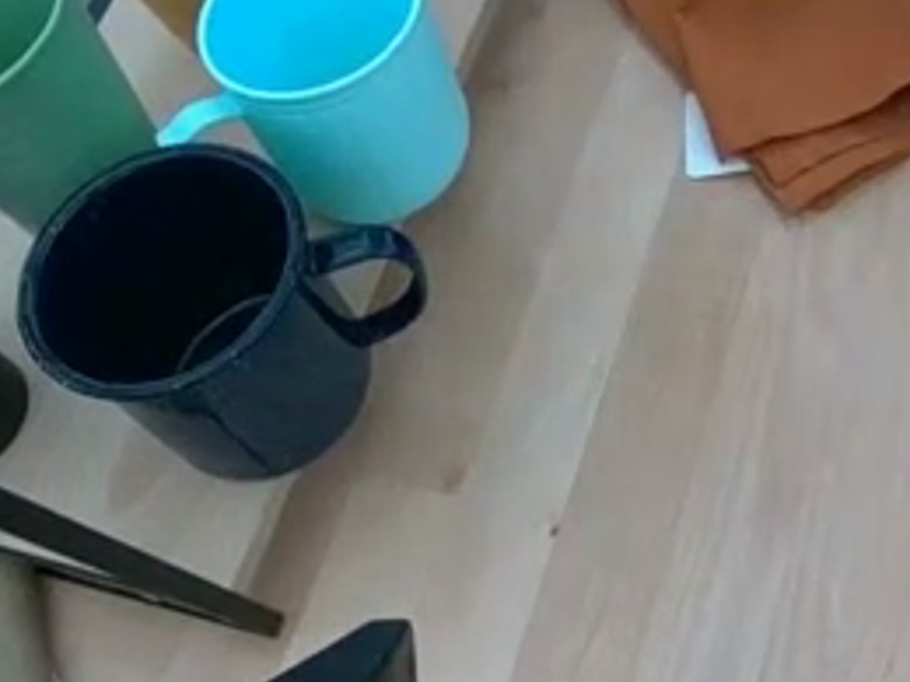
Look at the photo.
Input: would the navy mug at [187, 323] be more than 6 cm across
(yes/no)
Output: Yes.
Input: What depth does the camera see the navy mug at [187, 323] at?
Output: 45.2 cm.
